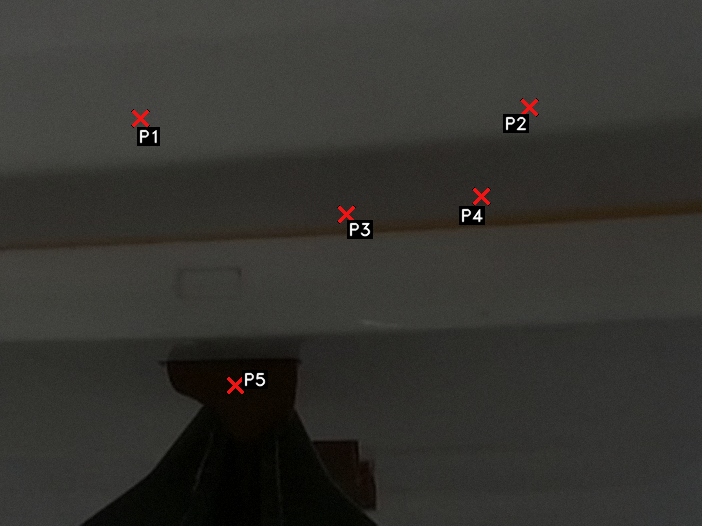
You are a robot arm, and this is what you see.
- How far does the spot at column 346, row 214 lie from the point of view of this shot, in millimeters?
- 106mm.
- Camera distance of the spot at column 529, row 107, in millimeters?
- 94mm.
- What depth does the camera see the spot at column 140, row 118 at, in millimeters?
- 96mm.
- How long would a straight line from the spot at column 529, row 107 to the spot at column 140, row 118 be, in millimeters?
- 43mm.
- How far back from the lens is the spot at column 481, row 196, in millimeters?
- 103mm.
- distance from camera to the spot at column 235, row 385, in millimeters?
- 122mm.
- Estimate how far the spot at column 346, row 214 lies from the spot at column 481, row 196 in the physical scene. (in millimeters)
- 16mm.
